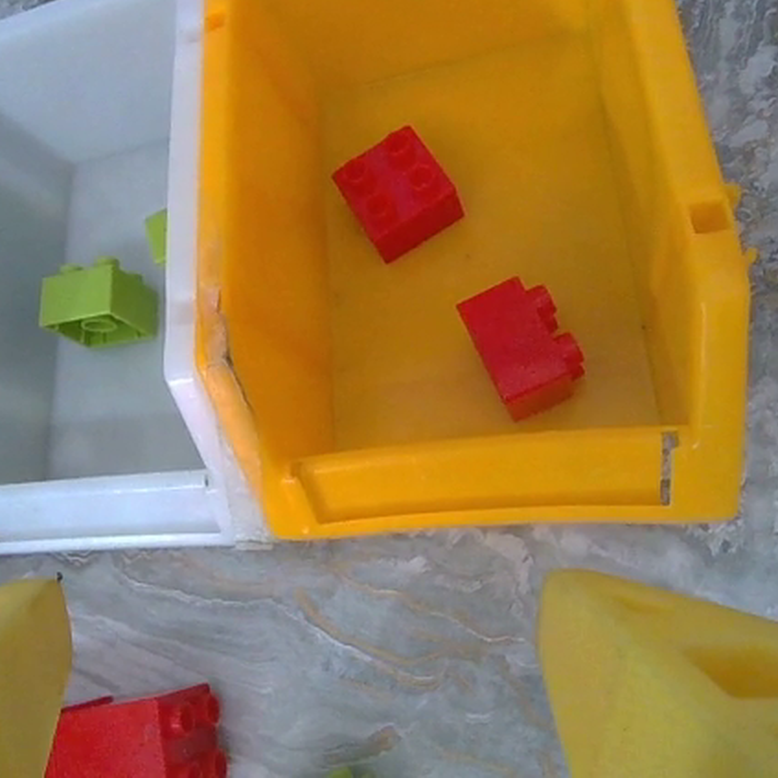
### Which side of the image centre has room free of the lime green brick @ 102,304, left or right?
Right

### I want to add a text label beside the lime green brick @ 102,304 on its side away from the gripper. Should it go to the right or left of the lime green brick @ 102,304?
Left

